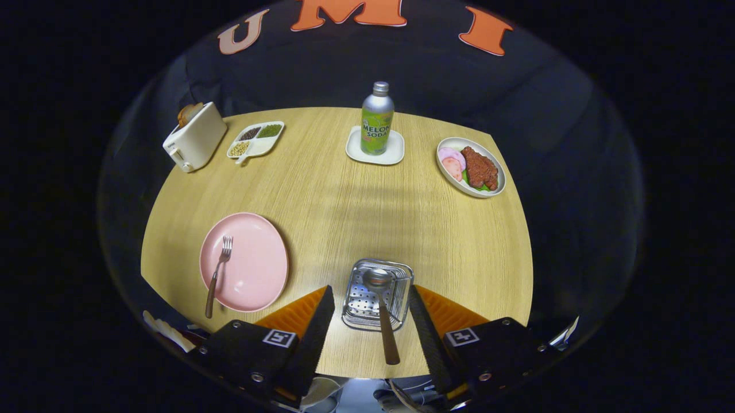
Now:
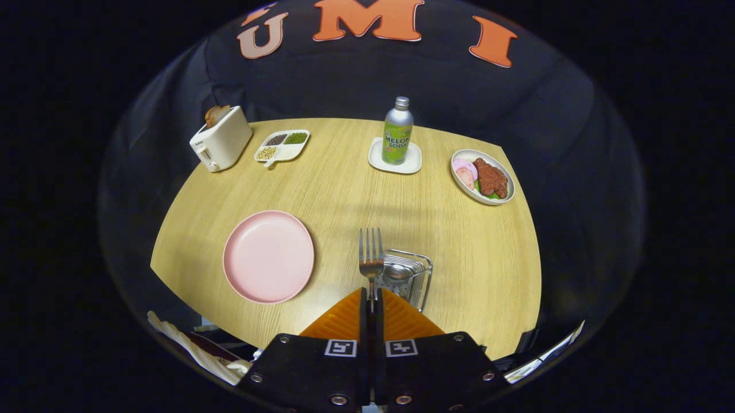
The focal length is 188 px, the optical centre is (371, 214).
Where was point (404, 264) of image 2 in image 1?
[385, 268]
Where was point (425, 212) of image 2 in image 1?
[408, 207]
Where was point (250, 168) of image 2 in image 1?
[223, 165]
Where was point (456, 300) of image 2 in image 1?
hidden
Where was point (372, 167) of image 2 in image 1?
[350, 158]
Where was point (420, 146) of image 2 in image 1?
[403, 134]
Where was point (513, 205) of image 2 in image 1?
[504, 198]
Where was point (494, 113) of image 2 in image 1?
[483, 101]
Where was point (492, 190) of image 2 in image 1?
[482, 182]
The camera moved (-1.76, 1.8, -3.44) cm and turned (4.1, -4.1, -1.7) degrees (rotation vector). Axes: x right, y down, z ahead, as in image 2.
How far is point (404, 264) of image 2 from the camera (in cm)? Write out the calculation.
Same point in image 1: (385, 268)
Lens distortion: too large to triangulate
Depth by eye ≈ 30.8 cm
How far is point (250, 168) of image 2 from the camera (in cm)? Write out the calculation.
Same point in image 1: (223, 165)
Lens distortion: too large to triangulate
Depth by eye ≈ 46.0 cm
